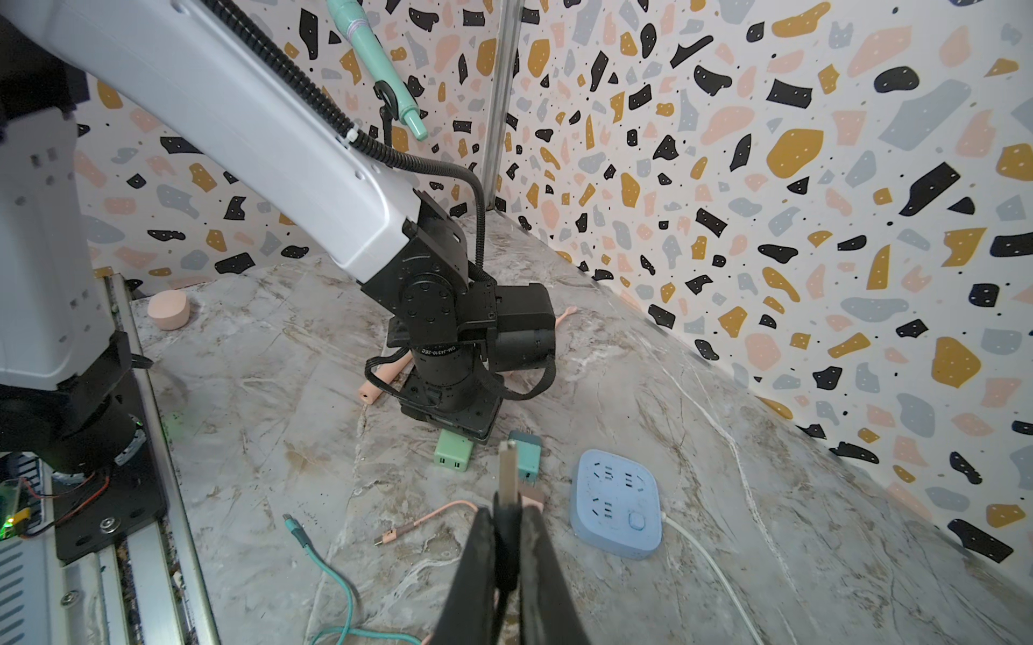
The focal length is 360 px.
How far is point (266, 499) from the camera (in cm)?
37.3
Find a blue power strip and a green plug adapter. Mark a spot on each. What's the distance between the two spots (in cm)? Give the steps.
Blue power strip: at (615, 511), depth ≈ 39.8 cm
Green plug adapter: at (452, 449), depth ≈ 42.1 cm
Gap in the image plane ≈ 19.0 cm
Depth gap = 42.1 − 39.8 = 2.3 cm
Total distance = √(gap in the image plane² + depth gap²) = √(19.0² + 2.3²) = 19.1 cm
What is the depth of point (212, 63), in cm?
16.3
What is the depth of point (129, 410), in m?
0.406
